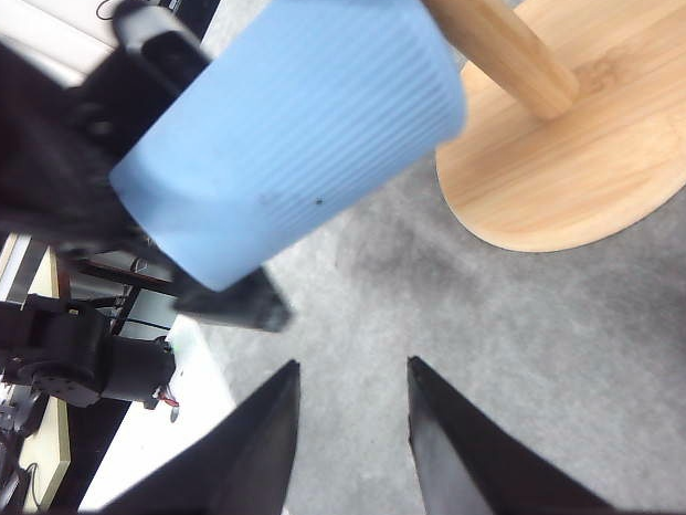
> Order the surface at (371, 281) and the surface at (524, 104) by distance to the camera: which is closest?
surface at (524, 104)
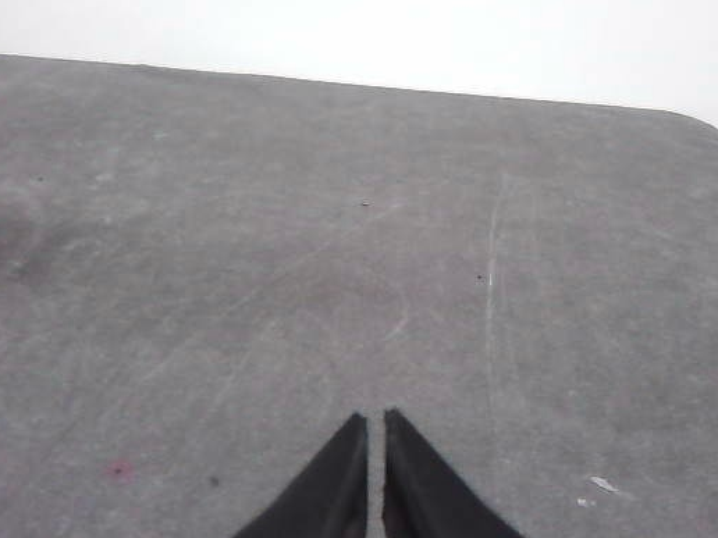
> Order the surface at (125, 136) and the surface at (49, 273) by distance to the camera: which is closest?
surface at (49, 273)
